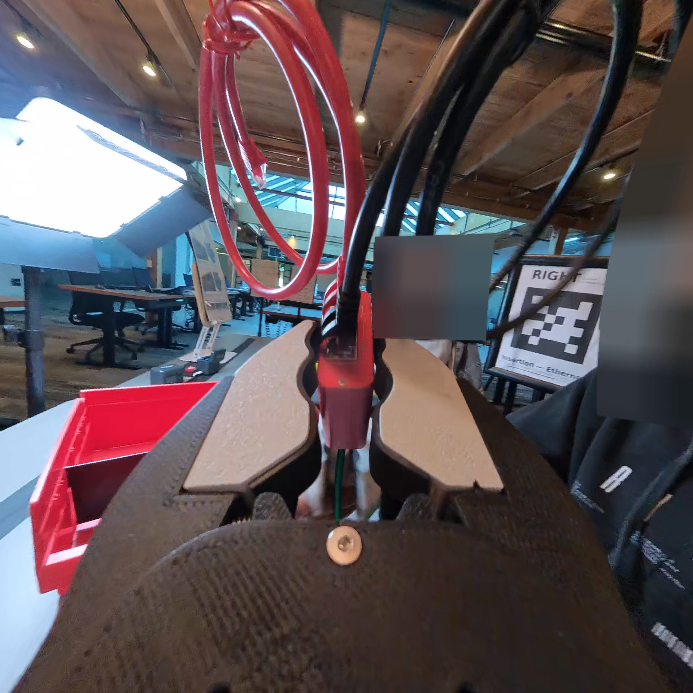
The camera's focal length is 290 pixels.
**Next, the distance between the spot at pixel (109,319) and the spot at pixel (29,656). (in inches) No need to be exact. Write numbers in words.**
one hundred thirty-nine inches

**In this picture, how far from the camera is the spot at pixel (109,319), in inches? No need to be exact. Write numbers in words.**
one hundred seventeen inches

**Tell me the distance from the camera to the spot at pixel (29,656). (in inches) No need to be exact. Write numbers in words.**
nine inches

